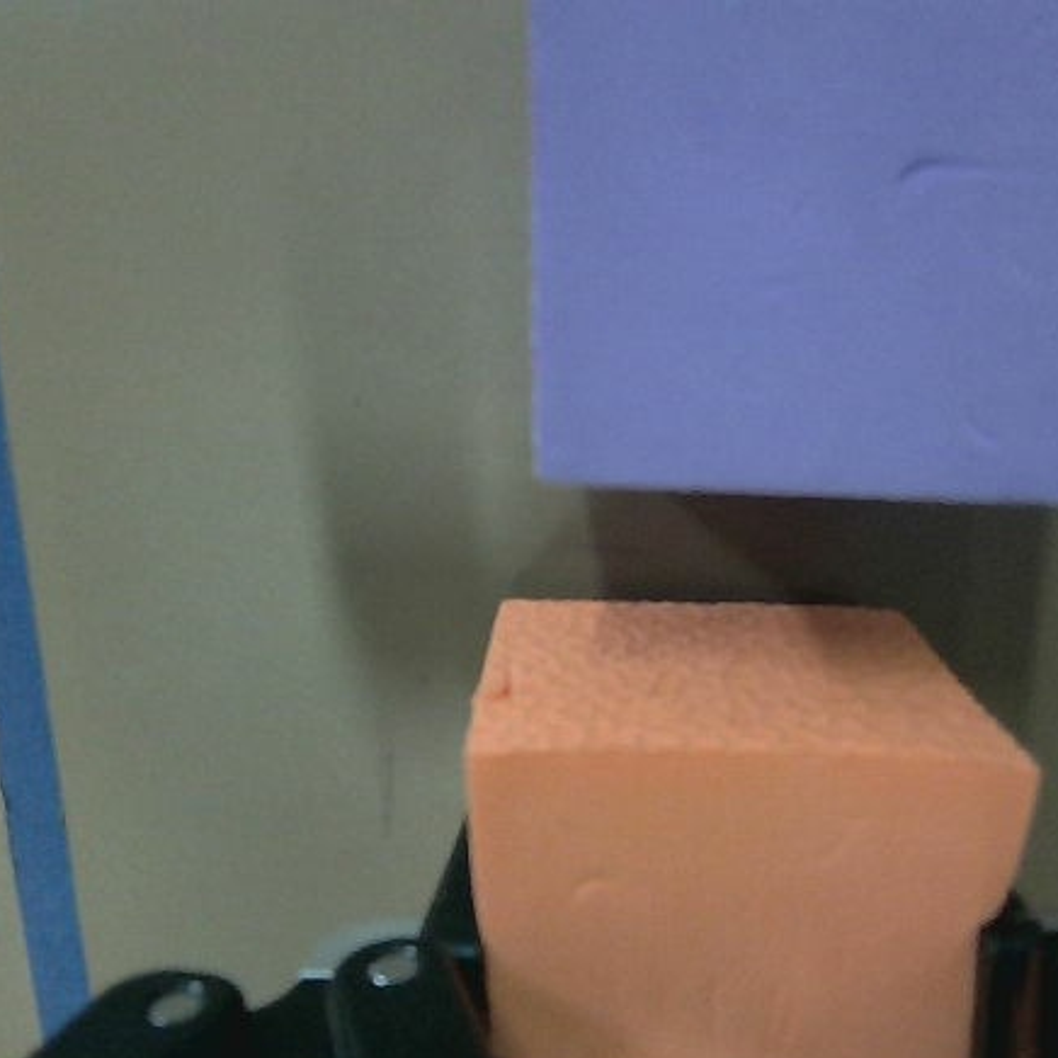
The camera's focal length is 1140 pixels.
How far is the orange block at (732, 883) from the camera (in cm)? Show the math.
True size ≈ 5.4 cm
Edges: (474, 883), (1010, 883)
Size in pixels = 1010 - 474 = 536 px
Distance from the camera = focal length × true size / size in pixels = 1140 × 5.4 / 536 = 11.5 cm
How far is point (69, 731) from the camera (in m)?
0.186
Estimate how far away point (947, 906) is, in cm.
11.6
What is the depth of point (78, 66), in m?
0.162
